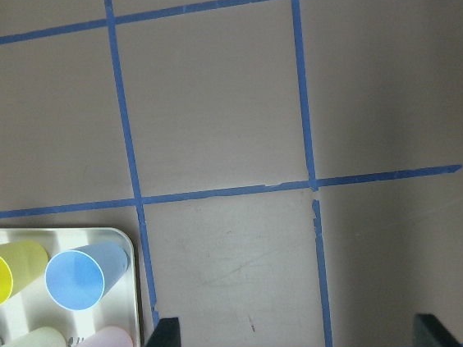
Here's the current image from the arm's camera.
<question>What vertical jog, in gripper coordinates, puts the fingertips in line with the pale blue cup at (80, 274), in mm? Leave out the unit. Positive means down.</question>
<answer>98</answer>
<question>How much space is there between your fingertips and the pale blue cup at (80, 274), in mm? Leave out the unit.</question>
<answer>440</answer>
